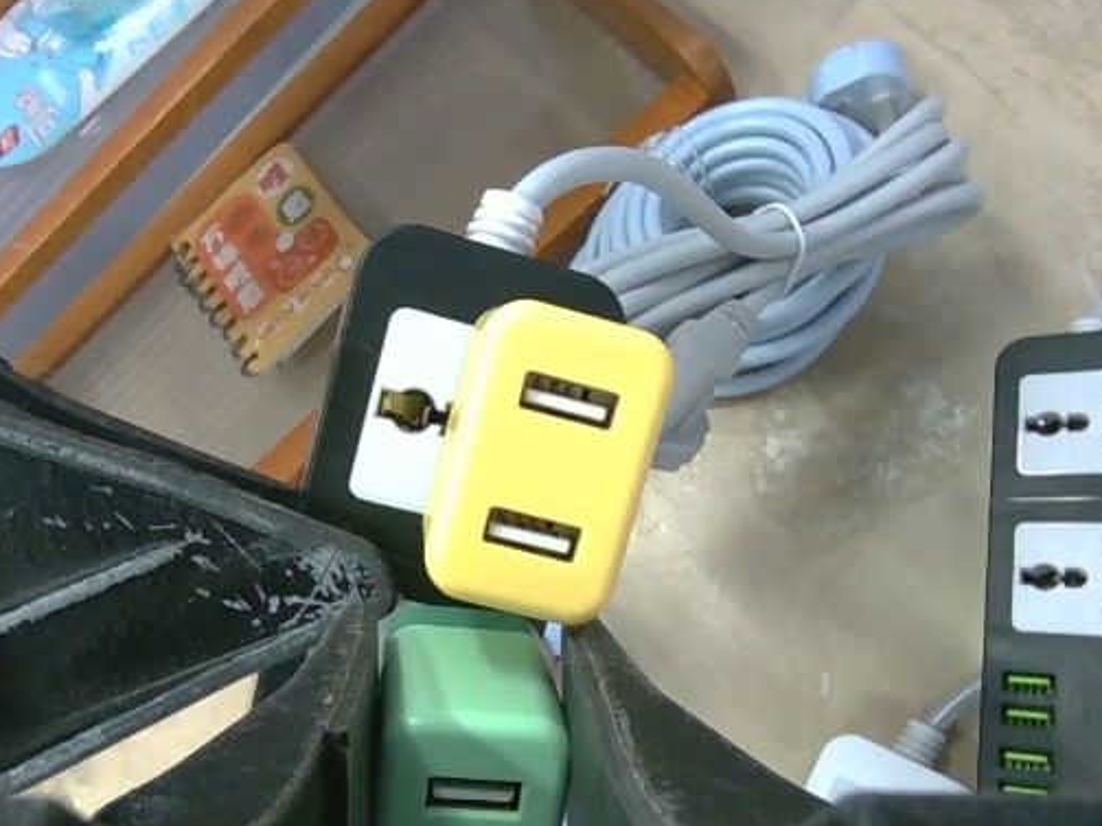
Suppose the black power strip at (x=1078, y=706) and the yellow plug were shifted, keeping their distances from the camera, so it looked straight through both. Which would be at the back, the yellow plug or the black power strip?
Answer:
The black power strip.
Is it correct to say that the black power strip sits farther from the camera than the yellow plug?
Answer:
Yes.
On the horizontal interval spanning the centers of the black power strip and the yellow plug, which end, right or left, is the yellow plug at?
Answer:
Left.
Which side of the black power strip is the yellow plug on, right or left?
Answer:
Left.
With y growing downward, would a filter keeping objects whose y is smaller than the y of the black power strip keep the yellow plug?
Answer:
Yes.
